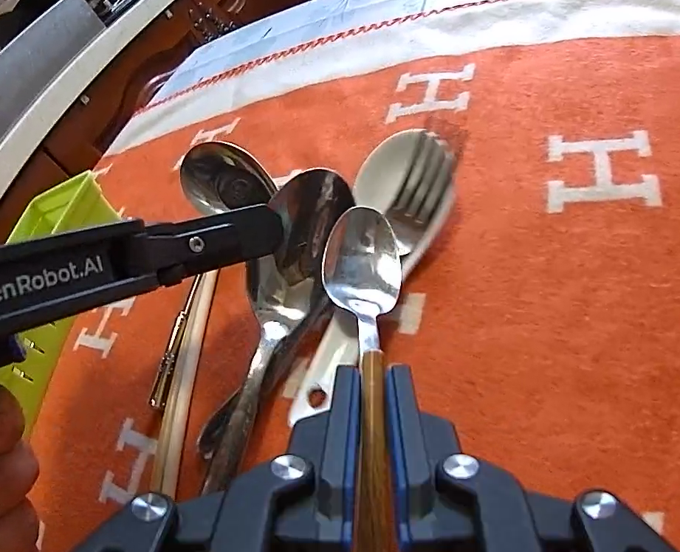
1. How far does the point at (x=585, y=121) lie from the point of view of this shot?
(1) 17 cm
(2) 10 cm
1
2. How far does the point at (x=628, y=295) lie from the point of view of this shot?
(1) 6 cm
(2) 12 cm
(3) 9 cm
2
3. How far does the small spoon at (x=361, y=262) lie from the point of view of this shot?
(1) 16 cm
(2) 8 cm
1
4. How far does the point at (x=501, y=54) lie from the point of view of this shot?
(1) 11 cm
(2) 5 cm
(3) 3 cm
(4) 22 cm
4
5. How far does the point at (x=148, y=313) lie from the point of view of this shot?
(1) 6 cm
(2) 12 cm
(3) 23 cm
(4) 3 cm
3
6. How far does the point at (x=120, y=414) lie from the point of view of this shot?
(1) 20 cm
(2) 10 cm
1
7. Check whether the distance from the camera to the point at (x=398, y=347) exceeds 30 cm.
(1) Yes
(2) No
2
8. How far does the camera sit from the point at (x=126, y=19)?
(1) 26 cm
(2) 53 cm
2
